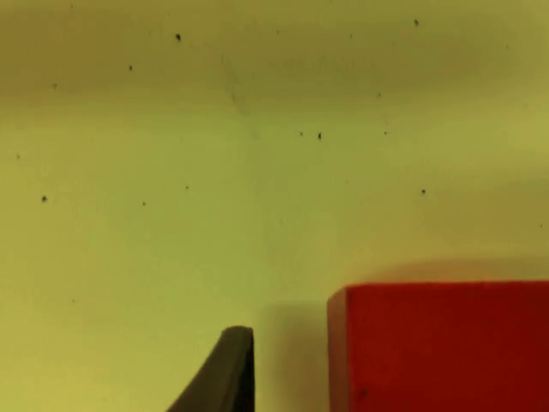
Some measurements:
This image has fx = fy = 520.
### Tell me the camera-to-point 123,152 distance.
6.3 inches

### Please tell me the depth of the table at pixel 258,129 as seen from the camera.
6.3 inches

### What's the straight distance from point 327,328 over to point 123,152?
3.2 inches

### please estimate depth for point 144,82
6.5 inches

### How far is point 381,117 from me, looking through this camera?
6.3 inches

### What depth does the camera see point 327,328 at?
5.8 inches

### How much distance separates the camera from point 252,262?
6.0 inches

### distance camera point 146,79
6.5 inches

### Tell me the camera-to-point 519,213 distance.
6.1 inches

